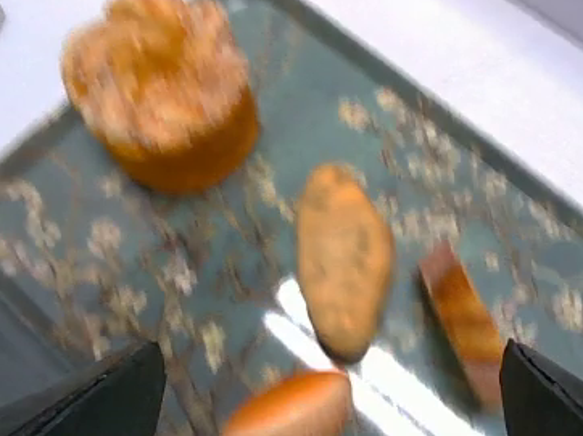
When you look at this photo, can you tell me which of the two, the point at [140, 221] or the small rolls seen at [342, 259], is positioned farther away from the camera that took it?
That would be the point at [140, 221].
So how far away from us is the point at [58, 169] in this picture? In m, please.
Approximately 0.49 m.
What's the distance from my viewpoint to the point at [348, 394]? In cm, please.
Around 36 cm.
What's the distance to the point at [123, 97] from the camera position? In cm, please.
The depth is 40 cm.
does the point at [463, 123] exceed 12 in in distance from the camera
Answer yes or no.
Yes.
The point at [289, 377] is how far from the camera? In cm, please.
Roughly 40 cm.
